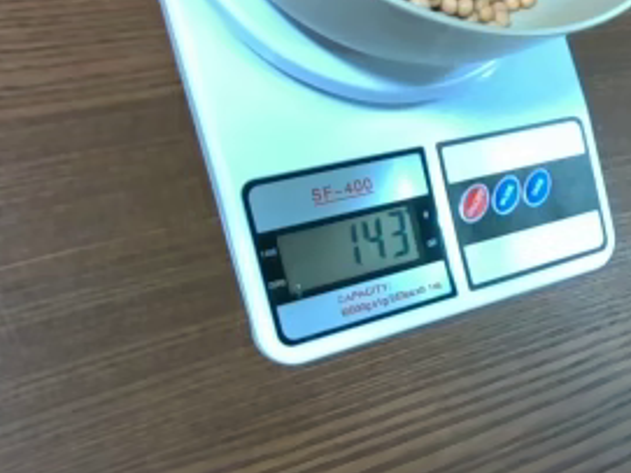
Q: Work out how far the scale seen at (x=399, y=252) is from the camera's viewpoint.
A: I'd say 27 centimetres.
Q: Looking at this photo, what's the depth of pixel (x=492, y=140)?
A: 28 centimetres from the camera.
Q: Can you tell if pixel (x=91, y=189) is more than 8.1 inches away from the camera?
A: yes
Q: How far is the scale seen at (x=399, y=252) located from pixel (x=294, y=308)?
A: I get 4 centimetres.
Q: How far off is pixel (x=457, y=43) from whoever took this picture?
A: About 20 centimetres from the camera.
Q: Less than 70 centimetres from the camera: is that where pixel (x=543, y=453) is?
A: yes
